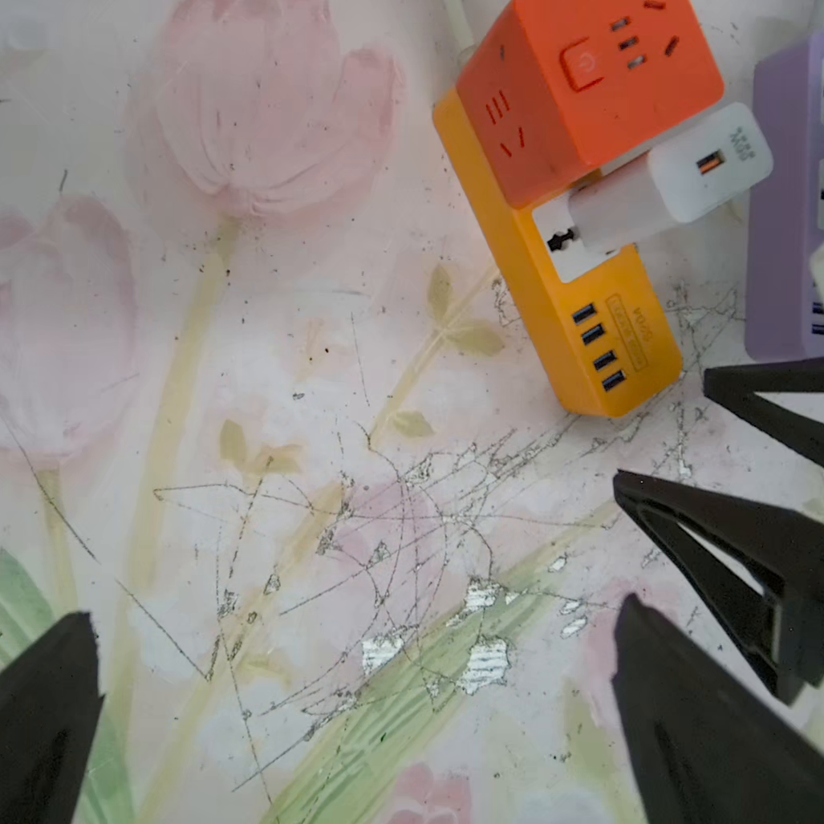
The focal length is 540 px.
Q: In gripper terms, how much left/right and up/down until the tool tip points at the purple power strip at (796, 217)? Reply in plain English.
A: About 22 centimetres to the right and 2 centimetres up.
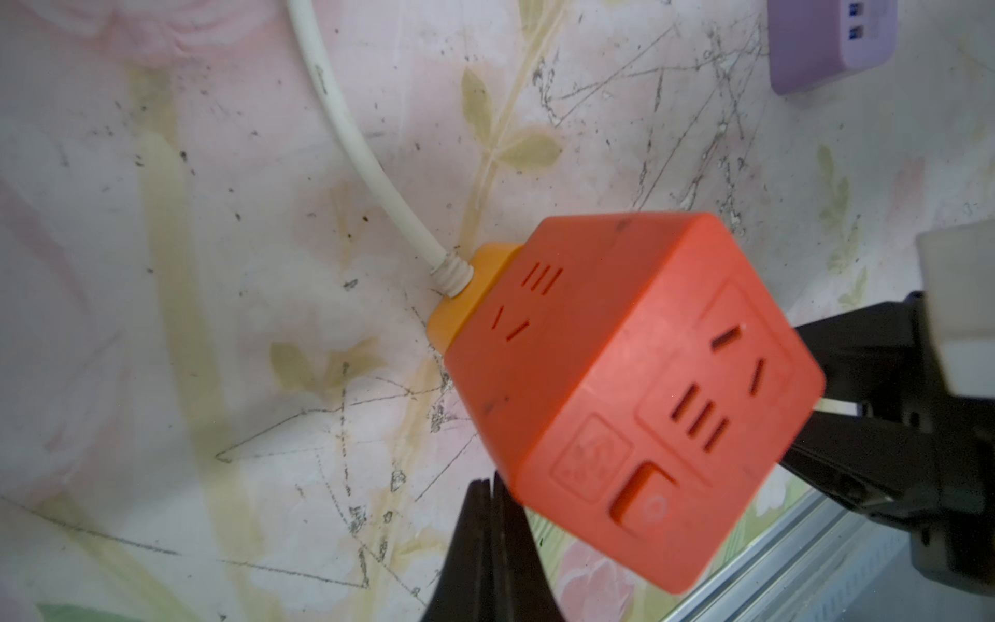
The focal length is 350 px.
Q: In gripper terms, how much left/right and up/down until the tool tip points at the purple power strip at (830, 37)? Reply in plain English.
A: About 16 centimetres to the right and 12 centimetres up.
